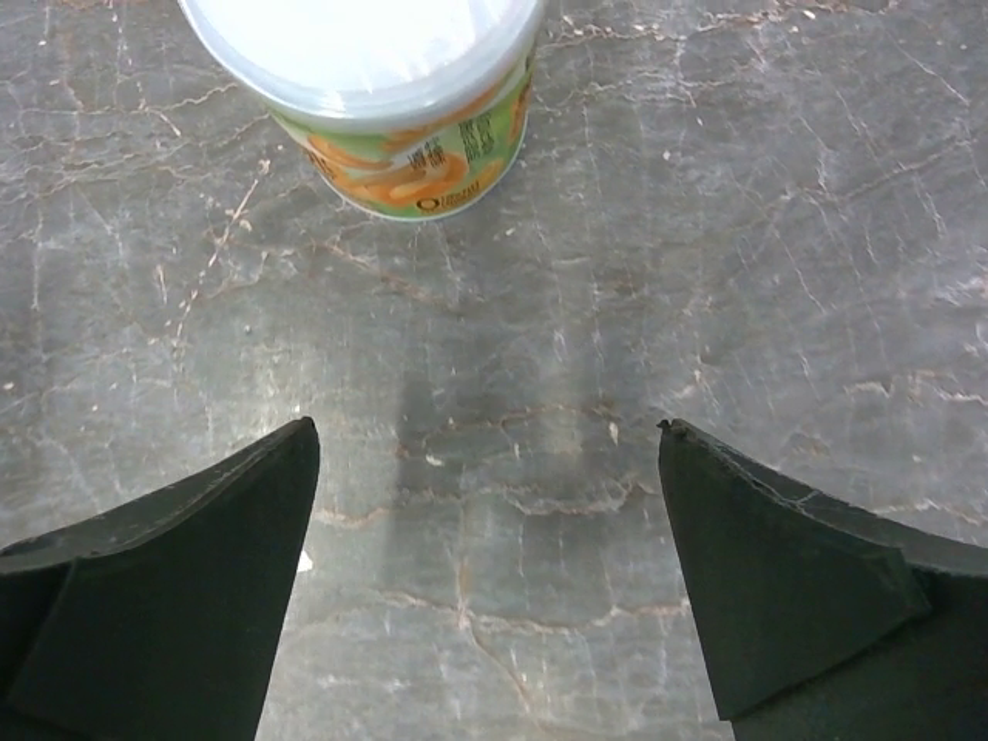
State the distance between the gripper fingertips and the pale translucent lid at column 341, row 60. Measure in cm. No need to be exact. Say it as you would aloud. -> nine centimetres
